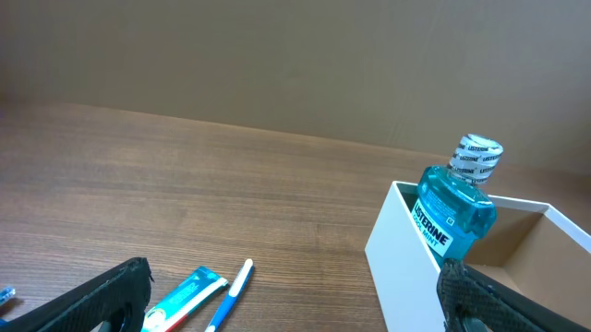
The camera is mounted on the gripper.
[request] What is the range offset of the spot at pixel column 488, row 110 behind the spot at pixel column 90, row 251? A rough figure will do.
[reply] 32cm
[request] From the viewpoint of this shot, is the spot at pixel column 500, row 171 under 130cm away?
[reply] yes
[request] What's the distance to the spot at pixel column 542, row 116 from the camera position? A rough figure will do.
[reply] 62cm
[request] What's the range from the camera to the spot at pixel column 572, row 217? A rough figure will do.
[reply] 53cm
[request] Can you tell how far the spot at pixel column 111, row 180 is from the camera? A rough figure will do.
[reply] 39cm
[request] So how far away from us is the spot at pixel column 271, row 133 in this picture? A rough figure will do.
[reply] 60cm
[request] What is the direct line distance between the spot at pixel column 111, row 180 and the spot at pixel column 271, row 133? A rough figure will do.
[reply] 30cm
